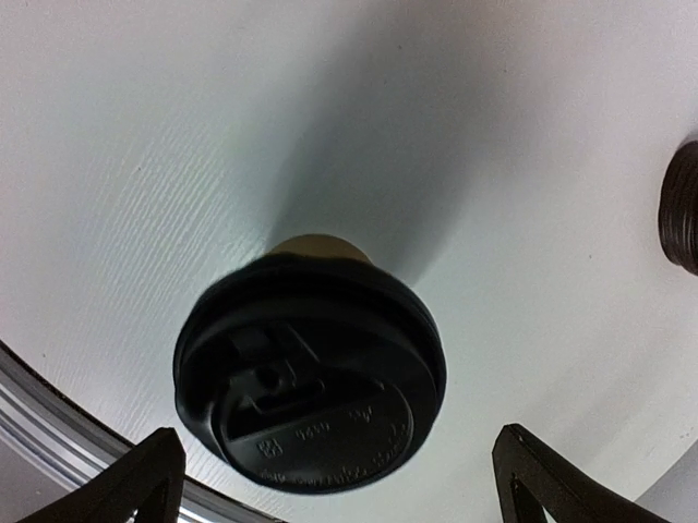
depth of the spot at (542,361)
In millimetres, please. Digits only. Answer: 218
What's the camera's distance to the spot at (639,353) (millimetres)? Digits only. Answer: 222
Distance of the spot at (179,276) from the lens (millimetres)? Digits only. Answer: 194
